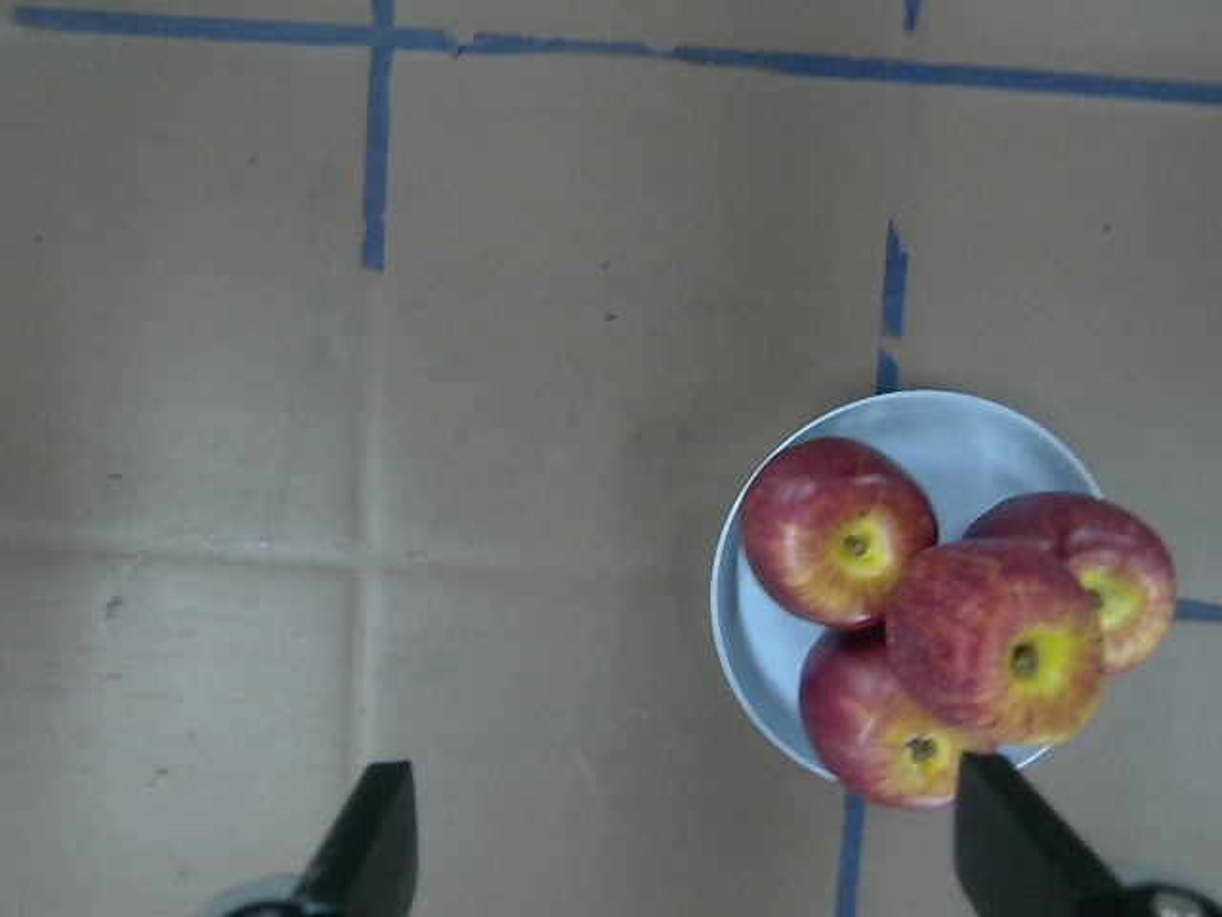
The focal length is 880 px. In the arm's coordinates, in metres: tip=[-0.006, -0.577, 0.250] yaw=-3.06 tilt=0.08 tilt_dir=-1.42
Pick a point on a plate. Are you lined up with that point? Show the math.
Plate: at (969, 449)
Spot straight below the gripper: (647, 577)
Offset right in the picture ≈ 0.146 m
Offset up in the picture ≈ 0.057 m
Picture right, in the arm's axes = (cos(yaw), sin(yaw)) = (cos(-3.06), sin(-3.06)) = (-0.997, -0.082)
Picture up, in the arm's axes = (-sin(yaw), cos(yaw)) = (0.082, -0.997)
Move = offset right × picture right + offset up × picture up = 0.146 × (-0.997, -0.082) + 0.057 × (0.082, -0.997) = (-0.141, -0.069) m
Goal = tip + move = (-0.006, -0.577) + (-0.141, -0.069) = (-0.147, -0.646) m
Distance to move = √((-0.141)² + (-0.069)²) = 0.157 m
Lined up (within 0.02 m)? 0.157 ≥ 0.02, so no
